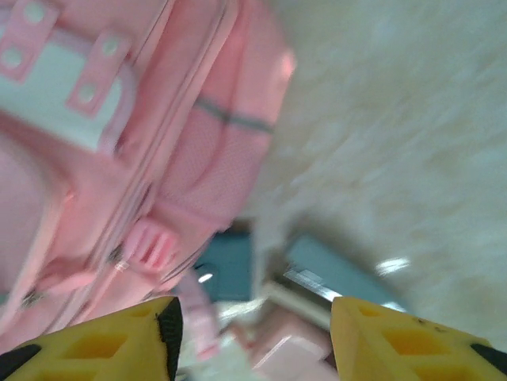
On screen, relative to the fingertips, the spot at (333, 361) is lower.
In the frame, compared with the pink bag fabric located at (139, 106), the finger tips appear lower.
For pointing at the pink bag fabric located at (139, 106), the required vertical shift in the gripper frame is up.
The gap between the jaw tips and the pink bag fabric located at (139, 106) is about 16.8 cm.
